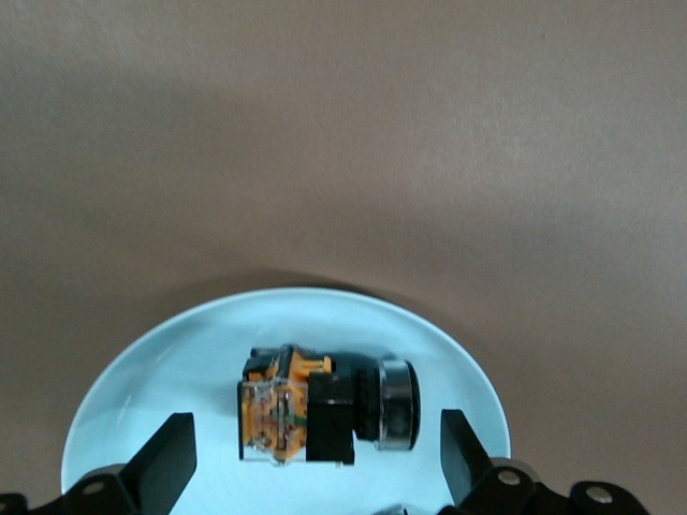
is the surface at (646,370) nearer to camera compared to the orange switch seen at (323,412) No
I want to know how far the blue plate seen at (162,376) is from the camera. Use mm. 170 millimeters
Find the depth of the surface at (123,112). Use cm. 14.4 centimeters
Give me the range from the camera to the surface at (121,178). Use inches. 5.9 inches
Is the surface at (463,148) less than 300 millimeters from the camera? Yes
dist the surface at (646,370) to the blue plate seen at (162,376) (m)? 0.222 meters
